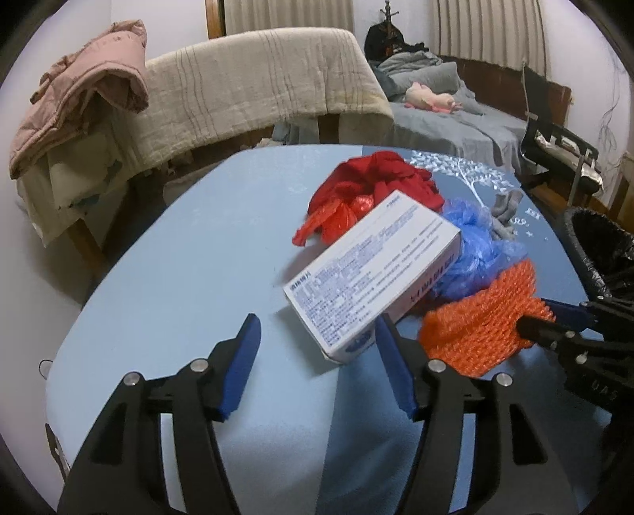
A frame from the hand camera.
**How far is the box at (373, 269) from me, looking through this camera?**
13.4 centimetres.

**The point at (192, 87) is how far from the camera?**
39.8 centimetres.

**How far is the box at (373, 269) to the point at (285, 199)?**
19.5 centimetres.

